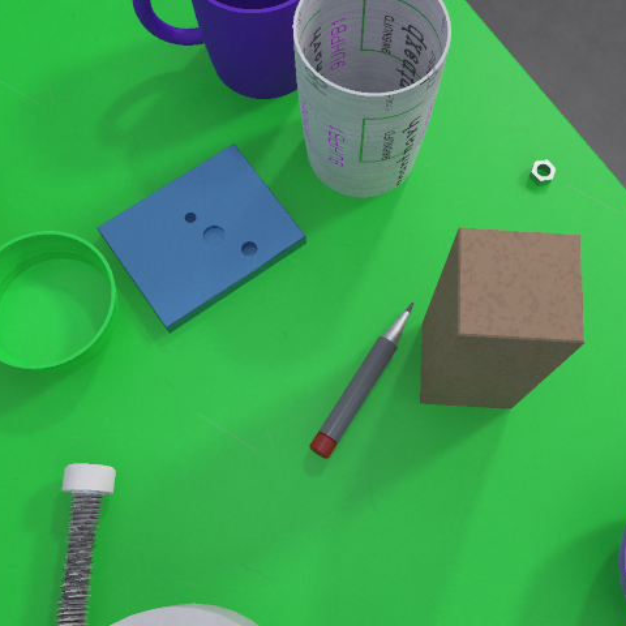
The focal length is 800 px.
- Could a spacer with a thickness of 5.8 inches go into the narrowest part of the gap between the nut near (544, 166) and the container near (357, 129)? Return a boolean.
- False
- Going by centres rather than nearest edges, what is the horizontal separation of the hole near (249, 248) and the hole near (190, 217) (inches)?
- 1.5 inches
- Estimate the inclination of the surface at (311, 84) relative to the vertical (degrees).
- 1°
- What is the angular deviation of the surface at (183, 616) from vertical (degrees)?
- 90°
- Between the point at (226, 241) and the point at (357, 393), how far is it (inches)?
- 4.5 inches
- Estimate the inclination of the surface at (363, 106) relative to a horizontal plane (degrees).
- 90°
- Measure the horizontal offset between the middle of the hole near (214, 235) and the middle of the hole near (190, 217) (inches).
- 0.7 inches
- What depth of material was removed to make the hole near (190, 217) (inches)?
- 0.2 inches
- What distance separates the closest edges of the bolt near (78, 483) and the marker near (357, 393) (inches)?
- 3.9 inches
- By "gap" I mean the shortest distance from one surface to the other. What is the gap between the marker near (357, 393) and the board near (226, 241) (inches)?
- 2.7 inches
